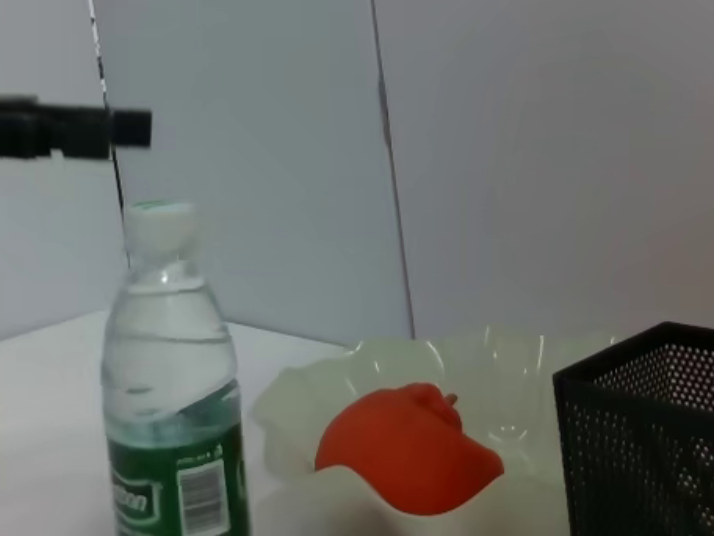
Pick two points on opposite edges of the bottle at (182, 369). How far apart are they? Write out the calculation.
True size ≈ 5.9 cm
Edges: (101, 377), (236, 365)
Size in pixels = sqrt((236 - 101)^2 + (377 - 365)^2) = 136 px
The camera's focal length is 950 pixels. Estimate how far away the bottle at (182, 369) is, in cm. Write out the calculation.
Distance from the camera = focal length * true size / size in pixels = 950 * 5.9 / 136 = 41.2 cm
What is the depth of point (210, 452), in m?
0.397
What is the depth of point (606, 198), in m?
0.550
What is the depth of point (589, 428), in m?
0.332
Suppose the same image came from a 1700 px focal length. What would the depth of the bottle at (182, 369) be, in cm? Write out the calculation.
Distance from the camera = focal length * true size / size in pixels = 1700 * 5.9 / 136 = 73.8 cm
